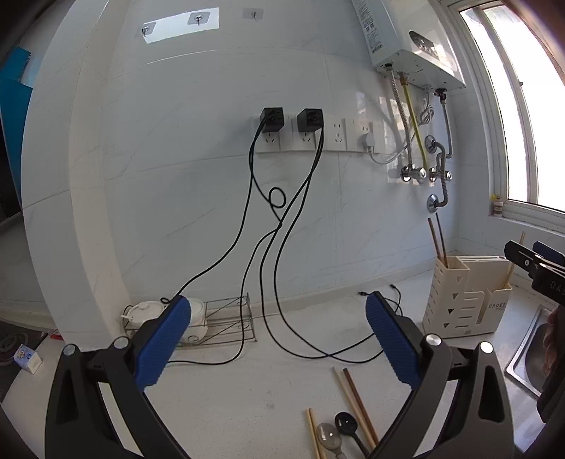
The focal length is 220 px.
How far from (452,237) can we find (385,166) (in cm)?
47.9

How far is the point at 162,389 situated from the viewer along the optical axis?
291 mm

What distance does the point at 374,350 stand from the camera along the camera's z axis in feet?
1.21

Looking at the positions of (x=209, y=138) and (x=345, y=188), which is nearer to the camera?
(x=209, y=138)

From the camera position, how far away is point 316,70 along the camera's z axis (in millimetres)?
434

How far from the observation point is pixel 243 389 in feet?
1.02

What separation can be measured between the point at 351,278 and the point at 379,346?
24.4 centimetres

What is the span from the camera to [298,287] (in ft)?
1.84

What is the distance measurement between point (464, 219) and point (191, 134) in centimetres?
99.2

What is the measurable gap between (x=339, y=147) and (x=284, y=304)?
0.42 metres

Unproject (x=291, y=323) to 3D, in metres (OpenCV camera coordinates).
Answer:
(0.029, 0.212, 0.505)

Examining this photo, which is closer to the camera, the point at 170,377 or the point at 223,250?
the point at 170,377

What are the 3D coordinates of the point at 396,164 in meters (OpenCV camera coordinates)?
(0.339, -0.213, 0.543)

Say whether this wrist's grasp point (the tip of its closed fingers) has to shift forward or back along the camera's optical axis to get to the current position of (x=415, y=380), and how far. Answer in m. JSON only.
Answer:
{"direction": "back", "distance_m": 0.077}

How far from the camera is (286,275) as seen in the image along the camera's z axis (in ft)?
1.79

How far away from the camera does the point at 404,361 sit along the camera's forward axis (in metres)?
0.06

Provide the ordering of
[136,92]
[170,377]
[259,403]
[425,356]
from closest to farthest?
[425,356]
[259,403]
[170,377]
[136,92]

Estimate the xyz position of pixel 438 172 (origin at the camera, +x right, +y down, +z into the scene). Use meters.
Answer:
(0.516, -0.208, 0.543)

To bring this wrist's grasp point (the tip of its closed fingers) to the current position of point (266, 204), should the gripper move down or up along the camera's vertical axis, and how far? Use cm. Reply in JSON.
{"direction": "up", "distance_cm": 10.8}

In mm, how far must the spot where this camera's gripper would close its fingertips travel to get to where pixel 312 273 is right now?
442

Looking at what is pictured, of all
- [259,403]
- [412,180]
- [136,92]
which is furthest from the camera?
[412,180]

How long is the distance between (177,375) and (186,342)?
0.09 metres

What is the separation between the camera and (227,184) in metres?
0.46

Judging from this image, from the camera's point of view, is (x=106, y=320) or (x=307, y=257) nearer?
(x=106, y=320)

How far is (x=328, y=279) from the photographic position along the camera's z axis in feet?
1.89

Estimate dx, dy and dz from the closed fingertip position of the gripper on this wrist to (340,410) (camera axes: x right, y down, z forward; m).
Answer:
(0.096, 0.236, 0.119)

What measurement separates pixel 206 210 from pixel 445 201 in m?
0.70
